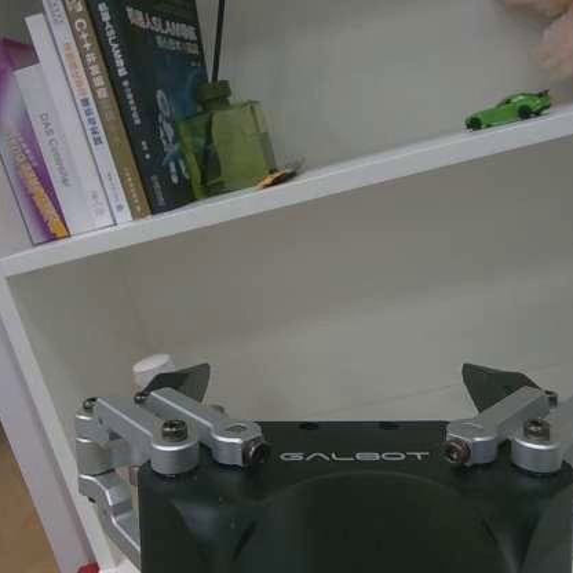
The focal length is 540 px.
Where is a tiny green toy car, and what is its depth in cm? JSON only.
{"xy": [522, 105], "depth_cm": 50.1}
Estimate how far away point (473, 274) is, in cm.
72.0
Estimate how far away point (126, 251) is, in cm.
73.8
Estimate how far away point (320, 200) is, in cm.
70.9
